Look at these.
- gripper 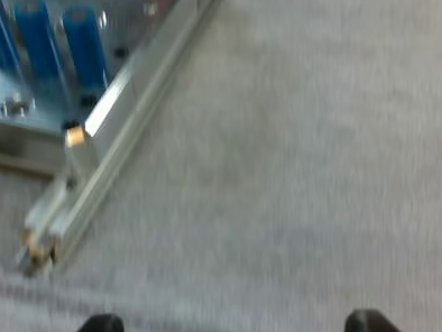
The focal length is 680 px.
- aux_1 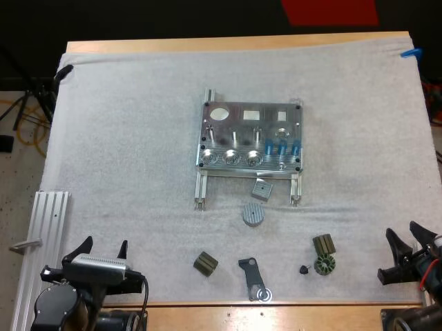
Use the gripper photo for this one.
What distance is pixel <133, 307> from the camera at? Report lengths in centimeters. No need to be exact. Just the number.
37

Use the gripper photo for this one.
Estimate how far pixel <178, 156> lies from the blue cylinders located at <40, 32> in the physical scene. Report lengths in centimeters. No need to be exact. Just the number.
11

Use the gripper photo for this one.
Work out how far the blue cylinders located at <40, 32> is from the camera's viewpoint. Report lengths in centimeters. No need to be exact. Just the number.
39

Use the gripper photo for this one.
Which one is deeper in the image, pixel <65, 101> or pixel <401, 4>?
pixel <401, 4>

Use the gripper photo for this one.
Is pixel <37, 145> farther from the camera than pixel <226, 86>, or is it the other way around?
pixel <226, 86>

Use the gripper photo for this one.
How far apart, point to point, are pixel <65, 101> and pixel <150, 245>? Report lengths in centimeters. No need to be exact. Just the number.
10

